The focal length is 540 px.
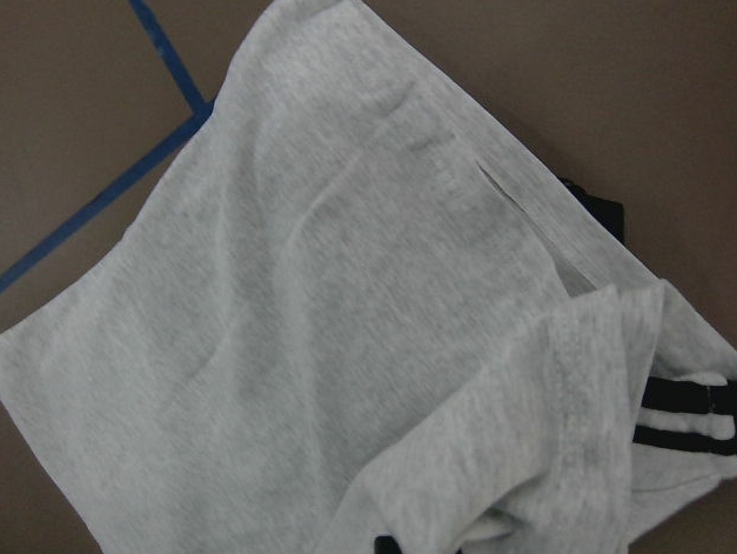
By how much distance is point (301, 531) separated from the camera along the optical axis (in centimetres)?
28.7

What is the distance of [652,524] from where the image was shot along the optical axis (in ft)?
0.75

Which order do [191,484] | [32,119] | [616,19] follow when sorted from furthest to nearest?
[32,119] → [191,484] → [616,19]

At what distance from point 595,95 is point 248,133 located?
172 mm

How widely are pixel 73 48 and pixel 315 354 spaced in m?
0.26

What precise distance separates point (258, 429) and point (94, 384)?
0.12 m

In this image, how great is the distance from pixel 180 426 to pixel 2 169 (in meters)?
0.22

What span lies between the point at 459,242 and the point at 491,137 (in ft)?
0.17

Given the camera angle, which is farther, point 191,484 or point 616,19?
point 191,484

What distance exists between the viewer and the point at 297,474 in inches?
11.27

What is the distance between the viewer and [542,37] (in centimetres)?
25.5

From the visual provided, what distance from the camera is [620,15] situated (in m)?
0.25

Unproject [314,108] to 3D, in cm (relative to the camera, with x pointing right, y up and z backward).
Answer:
(-2.7, 8.4, -27.1)

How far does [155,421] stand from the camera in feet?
1.04

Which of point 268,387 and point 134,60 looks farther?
point 134,60

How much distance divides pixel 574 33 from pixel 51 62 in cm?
31.9

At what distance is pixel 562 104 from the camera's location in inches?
10.02

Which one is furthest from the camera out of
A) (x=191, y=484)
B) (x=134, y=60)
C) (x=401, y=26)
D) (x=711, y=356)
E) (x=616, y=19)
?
(x=134, y=60)

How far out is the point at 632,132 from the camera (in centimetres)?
24.7

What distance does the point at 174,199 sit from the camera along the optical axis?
309mm

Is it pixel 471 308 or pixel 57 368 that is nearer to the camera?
pixel 471 308

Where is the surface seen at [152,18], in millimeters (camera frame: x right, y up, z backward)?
(-130, 156, -327)

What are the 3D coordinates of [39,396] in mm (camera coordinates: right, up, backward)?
(-211, -77, -349)
